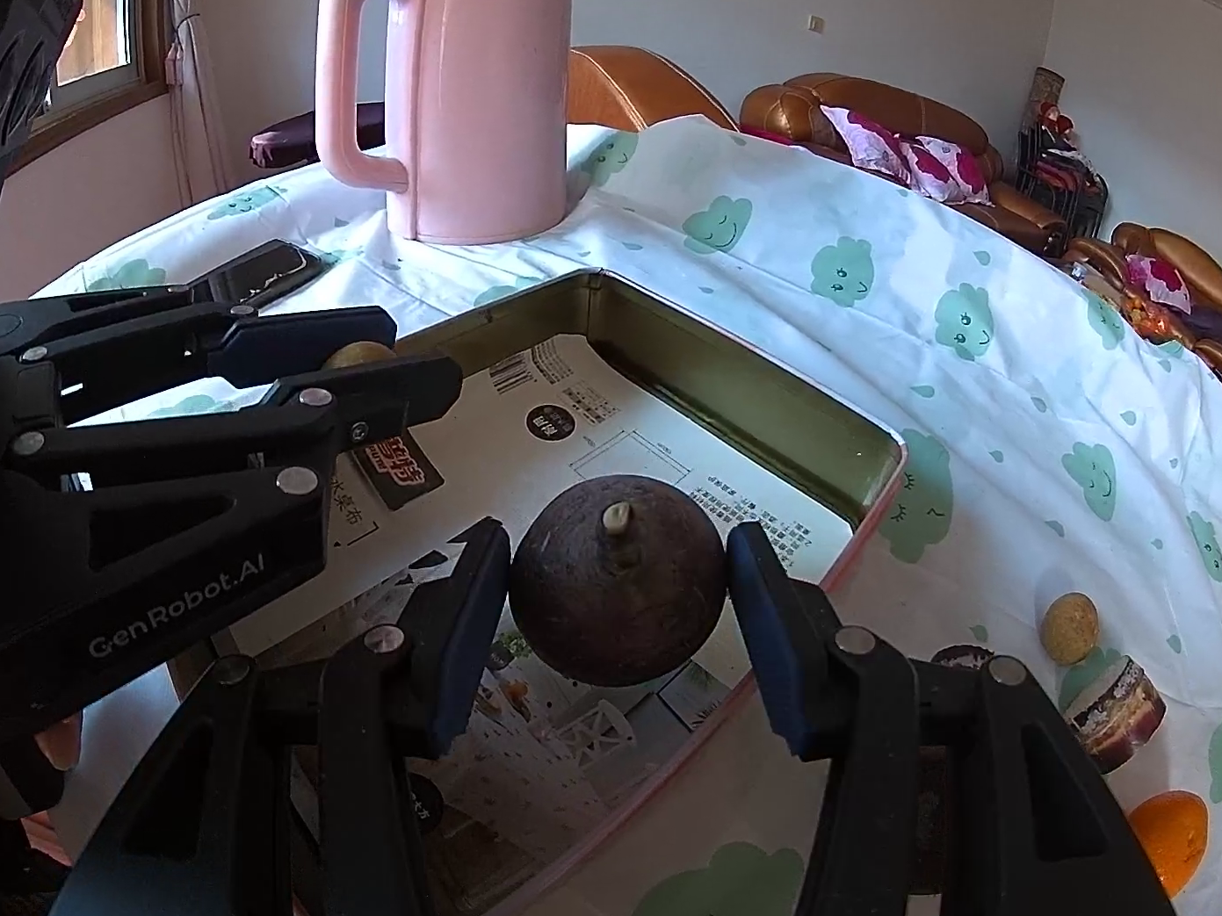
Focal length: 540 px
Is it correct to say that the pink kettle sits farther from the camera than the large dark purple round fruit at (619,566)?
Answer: yes
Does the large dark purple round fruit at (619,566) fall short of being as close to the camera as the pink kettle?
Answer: no
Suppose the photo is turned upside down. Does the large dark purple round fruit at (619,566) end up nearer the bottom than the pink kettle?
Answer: no
